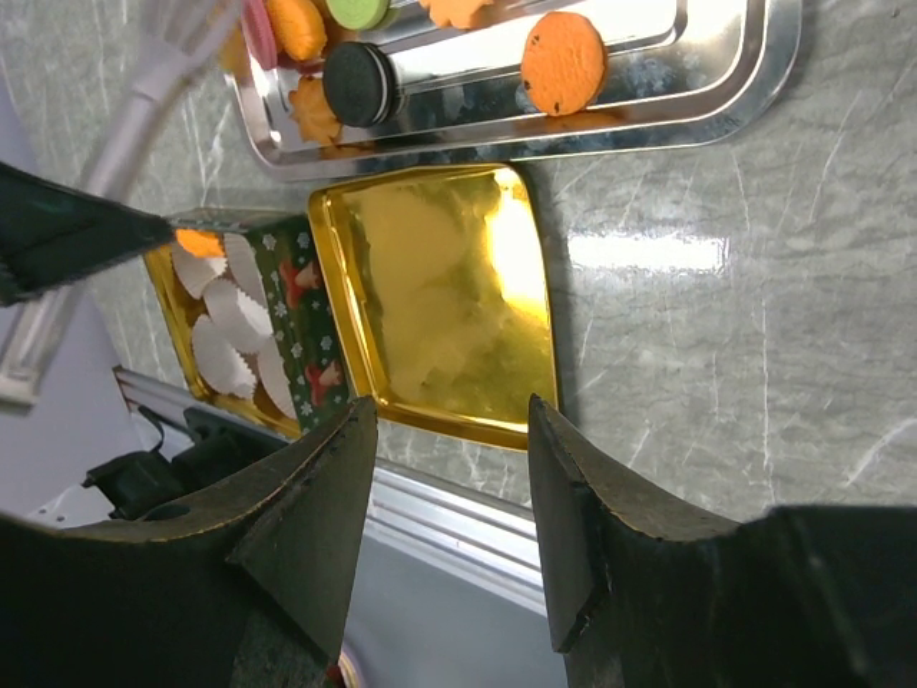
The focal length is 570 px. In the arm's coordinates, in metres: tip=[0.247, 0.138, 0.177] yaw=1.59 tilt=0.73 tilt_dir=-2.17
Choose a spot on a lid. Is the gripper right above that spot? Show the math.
Lid: at (444, 301)
Spot straight below the gripper: (668, 250)
Offset right in the image ≈ -0.136 m
Offset up in the image ≈ -0.060 m
Image right, in the arm's axes = (cos(yaw), sin(yaw)) = (cos(1.59), sin(1.59)) = (-0.019, 1.000)
Image up, in the arm's axes = (-sin(yaw), cos(yaw)) = (-1.000, -0.019)
Move = offset right * image right + offset up * image up = -0.136 * (-0.019, 1.000) + (-0.060) * (-1.000, -0.019) = (0.063, -0.135) m
Target = tip + move = (0.247, 0.138) + (0.063, -0.135) = (0.310, 0.003) m
Length of the move = sqrt(0.063^2 + (-0.135)^2) = 0.149 m
Lined up (within 0.02 m)? 0.149 >= 0.02, so no
